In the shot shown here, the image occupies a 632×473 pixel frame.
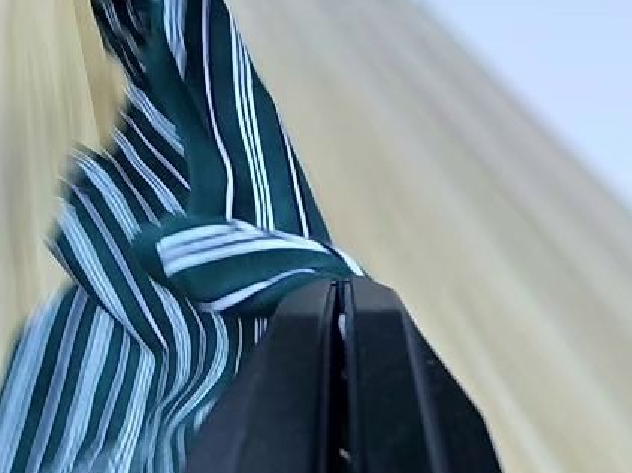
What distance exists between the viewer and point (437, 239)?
17.52 inches

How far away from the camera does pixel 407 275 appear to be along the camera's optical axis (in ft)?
1.326

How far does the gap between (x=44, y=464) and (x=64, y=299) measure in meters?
0.096

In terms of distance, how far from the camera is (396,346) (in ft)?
0.226

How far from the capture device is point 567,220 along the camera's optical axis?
1.739 ft

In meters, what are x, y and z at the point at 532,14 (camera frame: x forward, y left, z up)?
(0.637, -0.316, 0.326)

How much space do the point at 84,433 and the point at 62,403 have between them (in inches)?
0.85

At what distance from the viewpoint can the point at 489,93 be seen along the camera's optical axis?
0.691 m

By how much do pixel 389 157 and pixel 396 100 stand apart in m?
0.129

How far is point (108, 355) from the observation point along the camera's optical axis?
284mm

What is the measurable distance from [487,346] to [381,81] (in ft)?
1.280

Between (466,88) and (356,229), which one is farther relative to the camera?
(466,88)

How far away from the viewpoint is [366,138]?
514mm

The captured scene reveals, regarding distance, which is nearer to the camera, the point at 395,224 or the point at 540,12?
the point at 395,224

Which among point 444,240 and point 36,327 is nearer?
point 36,327

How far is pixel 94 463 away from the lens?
0.249m

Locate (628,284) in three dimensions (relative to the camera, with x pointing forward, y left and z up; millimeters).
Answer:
(487, -356, -55)

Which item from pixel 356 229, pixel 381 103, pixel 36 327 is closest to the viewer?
pixel 36 327

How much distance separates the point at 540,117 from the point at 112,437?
661 mm

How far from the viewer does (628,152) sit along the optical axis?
563 mm

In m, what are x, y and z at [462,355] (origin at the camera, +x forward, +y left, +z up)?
(0.371, -0.123, -0.100)

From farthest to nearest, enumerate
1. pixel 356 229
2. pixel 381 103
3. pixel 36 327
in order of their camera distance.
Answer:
pixel 381 103, pixel 356 229, pixel 36 327

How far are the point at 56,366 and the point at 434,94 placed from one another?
1.822ft
